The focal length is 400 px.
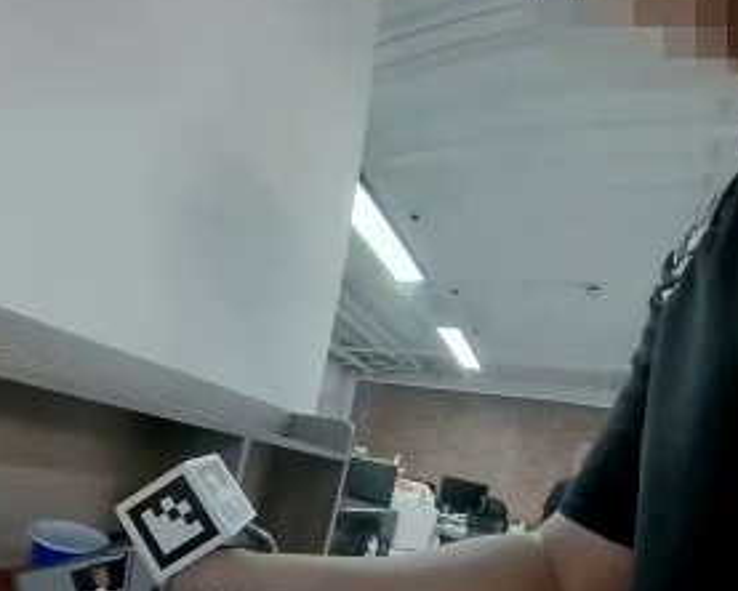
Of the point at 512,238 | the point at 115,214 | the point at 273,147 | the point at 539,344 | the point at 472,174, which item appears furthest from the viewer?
the point at 539,344

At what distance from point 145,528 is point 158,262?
33.6 centimetres

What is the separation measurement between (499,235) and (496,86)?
1.181 metres

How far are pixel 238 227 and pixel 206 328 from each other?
16.8cm

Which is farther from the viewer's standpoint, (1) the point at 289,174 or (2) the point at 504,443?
(2) the point at 504,443

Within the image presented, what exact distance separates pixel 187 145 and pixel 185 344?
0.906ft

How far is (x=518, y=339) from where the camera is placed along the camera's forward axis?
4313 millimetres

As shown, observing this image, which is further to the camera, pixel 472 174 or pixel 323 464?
pixel 472 174

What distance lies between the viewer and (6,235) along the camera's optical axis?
0.287 m

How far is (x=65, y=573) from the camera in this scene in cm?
18.5

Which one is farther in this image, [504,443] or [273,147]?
[504,443]

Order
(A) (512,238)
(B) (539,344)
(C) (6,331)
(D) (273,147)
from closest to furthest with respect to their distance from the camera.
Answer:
1. (C) (6,331)
2. (D) (273,147)
3. (A) (512,238)
4. (B) (539,344)

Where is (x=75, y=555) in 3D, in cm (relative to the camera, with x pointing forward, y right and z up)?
(21.2, -22.1, -20.0)

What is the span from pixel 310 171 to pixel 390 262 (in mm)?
1704

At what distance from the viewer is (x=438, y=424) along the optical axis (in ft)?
15.306

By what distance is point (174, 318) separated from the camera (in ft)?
1.543

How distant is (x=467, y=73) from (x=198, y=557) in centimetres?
203.4

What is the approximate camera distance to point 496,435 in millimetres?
4513

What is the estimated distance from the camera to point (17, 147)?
303mm

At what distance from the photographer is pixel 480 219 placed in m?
2.754

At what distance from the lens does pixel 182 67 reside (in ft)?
1.698

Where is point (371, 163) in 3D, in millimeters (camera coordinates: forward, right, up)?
(2244, 32, 700)

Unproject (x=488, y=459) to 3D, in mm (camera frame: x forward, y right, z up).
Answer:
(4394, 1411, -1735)
